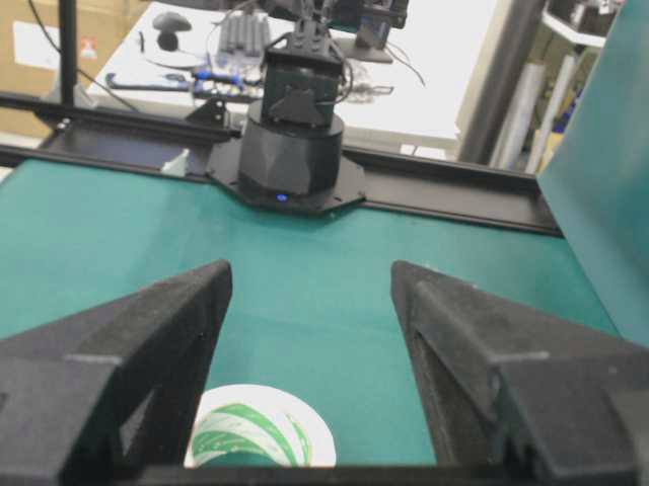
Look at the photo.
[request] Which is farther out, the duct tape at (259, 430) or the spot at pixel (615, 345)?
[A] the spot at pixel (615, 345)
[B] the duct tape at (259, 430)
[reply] B
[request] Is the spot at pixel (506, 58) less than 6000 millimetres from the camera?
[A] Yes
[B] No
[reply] A
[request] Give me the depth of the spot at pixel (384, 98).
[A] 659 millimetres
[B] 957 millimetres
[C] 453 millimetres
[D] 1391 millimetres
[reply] D
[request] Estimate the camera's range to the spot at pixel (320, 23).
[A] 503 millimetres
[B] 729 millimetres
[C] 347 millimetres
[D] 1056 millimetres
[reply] B
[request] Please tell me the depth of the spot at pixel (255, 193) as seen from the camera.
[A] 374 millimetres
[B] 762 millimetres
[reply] B
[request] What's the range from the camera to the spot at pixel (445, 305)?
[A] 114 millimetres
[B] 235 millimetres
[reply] A
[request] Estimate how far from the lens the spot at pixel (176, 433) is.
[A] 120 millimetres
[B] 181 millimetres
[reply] A
